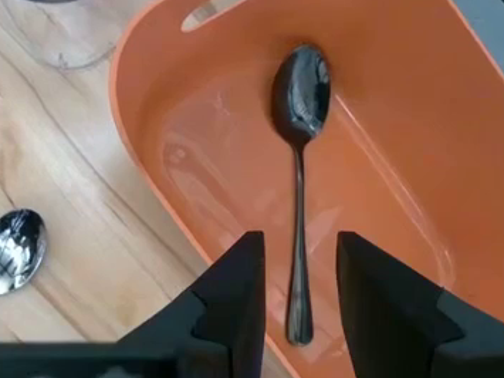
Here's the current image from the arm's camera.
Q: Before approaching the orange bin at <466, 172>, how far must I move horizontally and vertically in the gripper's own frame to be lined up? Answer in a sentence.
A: To center the orange bin at <466, 172> on the tool axis, the gripper moves 125mm right and 49mm down.
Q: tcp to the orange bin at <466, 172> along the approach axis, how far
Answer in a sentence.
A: The approach-axis offset between the TCP and the orange bin at <466, 172> is 187mm.
